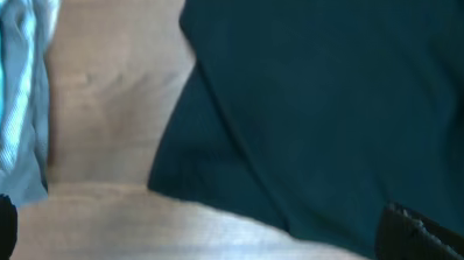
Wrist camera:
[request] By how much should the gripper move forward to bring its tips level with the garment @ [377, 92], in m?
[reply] 0.314 metres
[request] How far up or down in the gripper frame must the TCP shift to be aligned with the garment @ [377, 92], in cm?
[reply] down: 12.9 centimetres
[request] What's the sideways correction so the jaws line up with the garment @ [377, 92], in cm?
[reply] right: 20.5 centimetres
